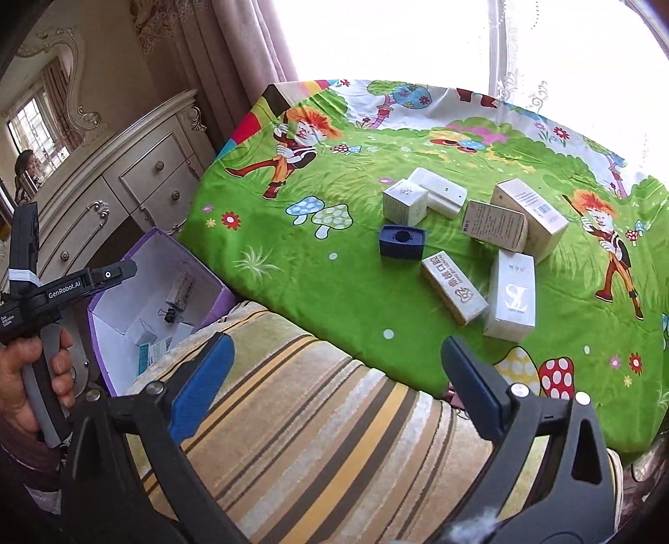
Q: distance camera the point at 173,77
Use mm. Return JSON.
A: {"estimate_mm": 641}
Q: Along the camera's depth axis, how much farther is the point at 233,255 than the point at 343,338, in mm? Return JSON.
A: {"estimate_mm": 91}
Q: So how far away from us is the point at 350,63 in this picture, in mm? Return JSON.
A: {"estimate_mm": 590}
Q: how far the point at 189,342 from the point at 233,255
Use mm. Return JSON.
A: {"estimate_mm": 152}
